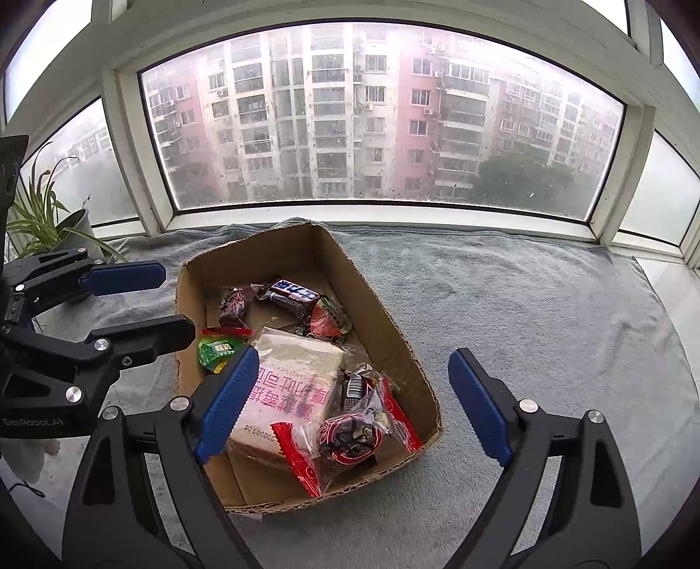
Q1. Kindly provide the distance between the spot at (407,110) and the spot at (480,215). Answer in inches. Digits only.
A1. 8

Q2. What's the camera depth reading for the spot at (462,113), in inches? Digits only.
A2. 12

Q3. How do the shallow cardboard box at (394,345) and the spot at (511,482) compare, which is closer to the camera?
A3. spot at (511,482)

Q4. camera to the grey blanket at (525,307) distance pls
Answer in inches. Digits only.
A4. 11

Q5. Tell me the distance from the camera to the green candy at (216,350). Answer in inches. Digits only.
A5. 9

